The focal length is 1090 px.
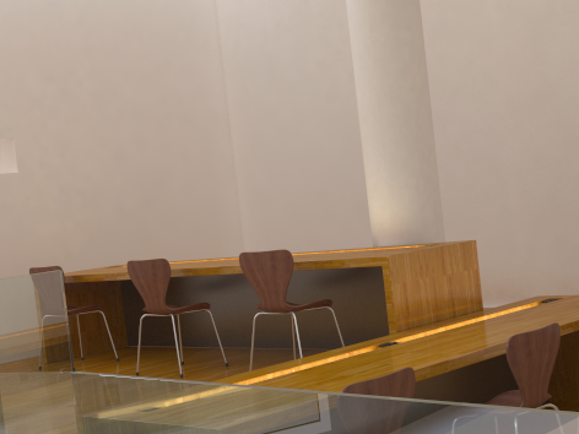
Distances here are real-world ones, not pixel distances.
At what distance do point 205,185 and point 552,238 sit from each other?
10.4 ft

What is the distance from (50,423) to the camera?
12.6 ft

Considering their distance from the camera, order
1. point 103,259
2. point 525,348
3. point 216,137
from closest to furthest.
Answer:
point 525,348, point 103,259, point 216,137

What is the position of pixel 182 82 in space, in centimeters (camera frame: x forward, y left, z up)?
(932, 92, 114)

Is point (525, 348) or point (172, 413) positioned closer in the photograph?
point (172, 413)

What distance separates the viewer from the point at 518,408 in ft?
8.11

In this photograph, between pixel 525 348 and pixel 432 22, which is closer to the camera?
pixel 525 348

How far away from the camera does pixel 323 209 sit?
9019 mm

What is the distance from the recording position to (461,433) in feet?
8.50

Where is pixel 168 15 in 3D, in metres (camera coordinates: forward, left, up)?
(9.27, 1.03, 1.71)

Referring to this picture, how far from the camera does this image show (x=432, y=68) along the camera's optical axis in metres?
8.16

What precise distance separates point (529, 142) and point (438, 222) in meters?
1.59

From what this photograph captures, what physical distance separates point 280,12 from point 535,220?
114 inches

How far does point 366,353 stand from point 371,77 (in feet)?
6.98

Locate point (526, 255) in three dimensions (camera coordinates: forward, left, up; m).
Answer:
(7.73, -1.67, -0.28)

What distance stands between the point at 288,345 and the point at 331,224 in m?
2.24

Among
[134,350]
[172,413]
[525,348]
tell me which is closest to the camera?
[172,413]

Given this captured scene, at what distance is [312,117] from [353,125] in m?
0.45

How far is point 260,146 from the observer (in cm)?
945

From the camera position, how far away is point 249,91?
9.49 metres

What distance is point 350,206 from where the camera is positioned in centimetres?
881

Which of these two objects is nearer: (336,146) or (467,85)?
(467,85)

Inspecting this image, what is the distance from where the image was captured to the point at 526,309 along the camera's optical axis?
18.7 ft
